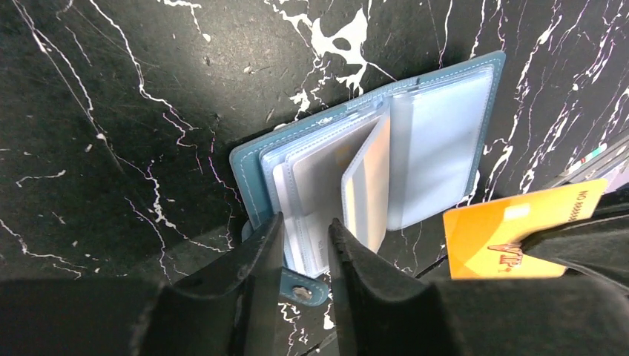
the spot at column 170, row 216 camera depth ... 134 mm
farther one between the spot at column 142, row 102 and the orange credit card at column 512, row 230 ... the orange credit card at column 512, row 230
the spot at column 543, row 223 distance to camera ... 127 mm
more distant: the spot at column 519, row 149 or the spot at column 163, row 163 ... the spot at column 519, row 149
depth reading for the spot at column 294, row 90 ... 134 mm
